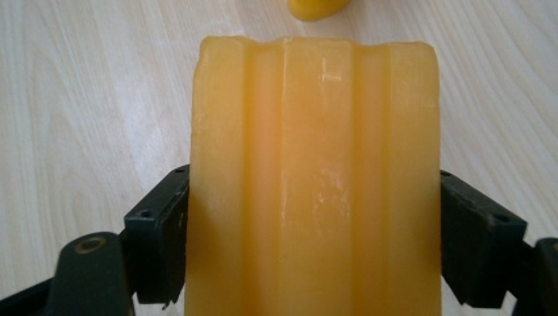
Q: Need depth of the surface at (211, 84) from the camera. Report lengths in cm.
A: 7.7
Q: Need depth of the surface at (138, 241) from the camera. Report lengths in cm.
A: 6.3
Q: Need depth of the surface at (466, 181) from the camera. Report lengths in cm.
A: 16.6
Q: Need depth of the surface at (223, 45) from the camera. Report lengths in cm.
A: 7.7
Q: Need depth of the surface at (316, 241) from the camera. Report lengths in cm.
A: 7.1
Q: Need depth of the surface at (446, 227) from the camera. Report lengths in cm.
A: 7.5
